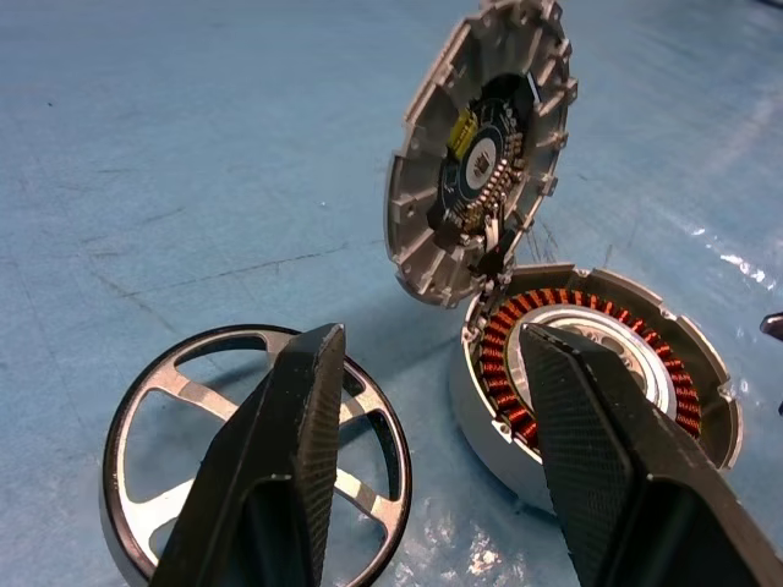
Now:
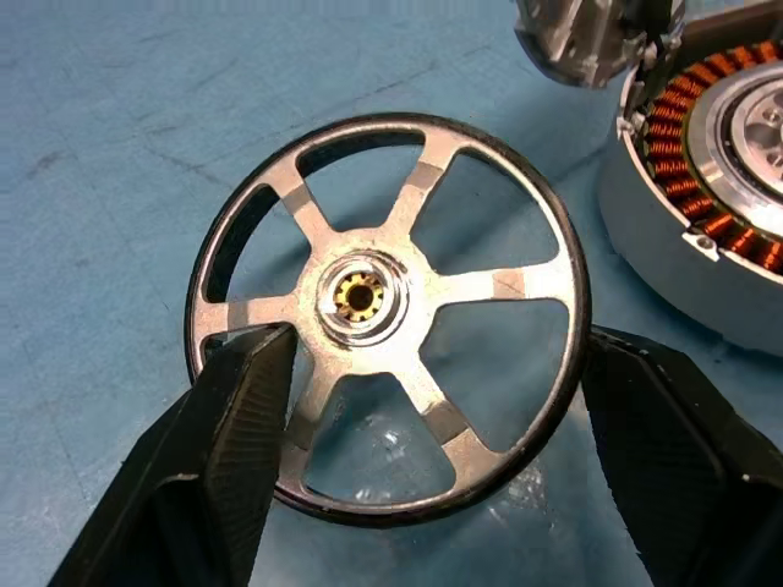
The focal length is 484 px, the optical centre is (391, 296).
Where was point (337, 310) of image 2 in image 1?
hidden
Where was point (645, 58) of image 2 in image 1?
[485, 288]
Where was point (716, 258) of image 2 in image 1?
[510, 441]
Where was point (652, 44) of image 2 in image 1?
[490, 281]
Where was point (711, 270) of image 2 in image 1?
[507, 449]
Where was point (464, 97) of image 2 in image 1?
[364, 276]
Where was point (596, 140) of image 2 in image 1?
[453, 329]
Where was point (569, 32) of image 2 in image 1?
[431, 278]
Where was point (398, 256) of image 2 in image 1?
hidden
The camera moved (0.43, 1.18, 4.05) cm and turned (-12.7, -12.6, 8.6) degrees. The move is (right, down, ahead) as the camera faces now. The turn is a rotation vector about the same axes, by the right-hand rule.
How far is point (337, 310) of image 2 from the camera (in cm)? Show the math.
Match in image 1: hidden, so can't triangulate
Depth by eye ≈ 10.3 cm
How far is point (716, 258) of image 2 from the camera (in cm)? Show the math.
Match in image 1: (510, 441)
Lens distortion: small
Without the rotation = (510, 441) rotated by (12.7, 12.6, -8.6) degrees = (638, 309)
Shift in x = 638 − 716 = -78 px
Pixels from centre = 638 − 391 = 247 px
Depth = (focal length × move right − pixels from centre × move ahead) ÷ shift = (484 × 0.43 − 247 × 4.05) ÷ (-78) = (208.12 − 1000.35) ÷ (-78) = -792.23 ÷ (-78) = 10.2 cm
